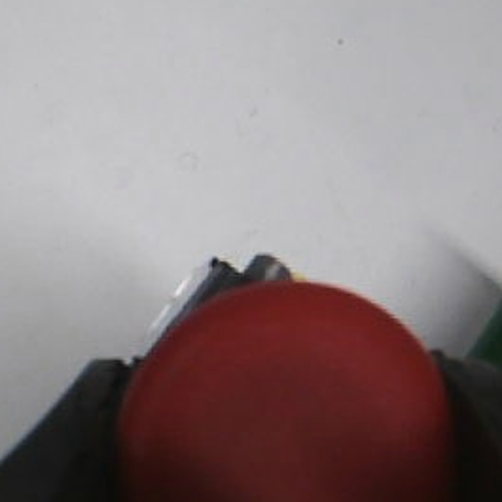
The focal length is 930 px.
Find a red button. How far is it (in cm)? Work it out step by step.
Location: (286, 438)
Edges: (120, 466), (449, 466)
Span in pixels = 449 - 120 = 329 px
Real span ≈ 3.7 cm
Distance = focal length * real span / span in pixels = 930 * 3.7 / 329 = 10.5 cm
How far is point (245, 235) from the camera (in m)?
0.284
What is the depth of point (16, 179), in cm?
27.1
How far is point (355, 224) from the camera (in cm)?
29.2
